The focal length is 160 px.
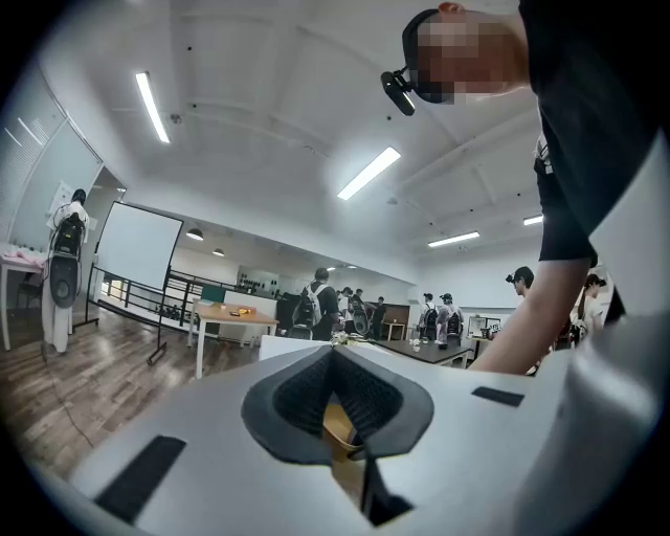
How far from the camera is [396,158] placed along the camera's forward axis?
1.555m

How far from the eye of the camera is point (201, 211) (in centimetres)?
251.4

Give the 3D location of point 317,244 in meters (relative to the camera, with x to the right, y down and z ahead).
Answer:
(-0.338, -0.568, 3.678)

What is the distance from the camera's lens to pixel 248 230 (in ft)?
9.674

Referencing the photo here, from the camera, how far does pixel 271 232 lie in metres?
3.178

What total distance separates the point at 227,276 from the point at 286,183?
196.71 inches

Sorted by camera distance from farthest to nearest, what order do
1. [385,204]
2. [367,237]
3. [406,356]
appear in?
[367,237] > [385,204] > [406,356]

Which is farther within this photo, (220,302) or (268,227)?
(268,227)

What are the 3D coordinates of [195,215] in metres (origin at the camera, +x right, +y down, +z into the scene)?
(-2.675, -1.048, 2.446)

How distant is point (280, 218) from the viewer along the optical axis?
3314 millimetres

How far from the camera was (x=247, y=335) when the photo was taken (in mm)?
2746

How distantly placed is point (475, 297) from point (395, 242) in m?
2.989

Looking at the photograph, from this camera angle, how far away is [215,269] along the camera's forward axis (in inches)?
233.51

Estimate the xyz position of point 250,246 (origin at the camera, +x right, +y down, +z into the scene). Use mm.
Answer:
(-3451, -938, 6271)

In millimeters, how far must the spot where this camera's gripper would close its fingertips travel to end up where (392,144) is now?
3071

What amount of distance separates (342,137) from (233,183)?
2.421 m

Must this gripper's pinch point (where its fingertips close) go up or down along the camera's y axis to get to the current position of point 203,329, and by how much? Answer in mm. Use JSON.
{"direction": "down", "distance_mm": 582}

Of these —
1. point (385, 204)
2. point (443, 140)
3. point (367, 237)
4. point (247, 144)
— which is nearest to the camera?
point (443, 140)

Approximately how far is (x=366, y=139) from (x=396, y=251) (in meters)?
3.591

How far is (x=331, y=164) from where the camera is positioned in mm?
2810

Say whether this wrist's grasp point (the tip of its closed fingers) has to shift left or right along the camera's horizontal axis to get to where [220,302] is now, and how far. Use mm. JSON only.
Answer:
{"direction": "left", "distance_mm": 1934}

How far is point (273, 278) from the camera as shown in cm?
749.3

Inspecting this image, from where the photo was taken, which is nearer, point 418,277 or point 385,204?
point 385,204

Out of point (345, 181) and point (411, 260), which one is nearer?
point (345, 181)

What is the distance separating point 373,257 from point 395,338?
329.5 centimetres

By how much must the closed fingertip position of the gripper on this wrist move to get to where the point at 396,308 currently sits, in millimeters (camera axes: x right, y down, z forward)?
(2389, 1436, 5489)

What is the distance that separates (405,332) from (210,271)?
8169mm
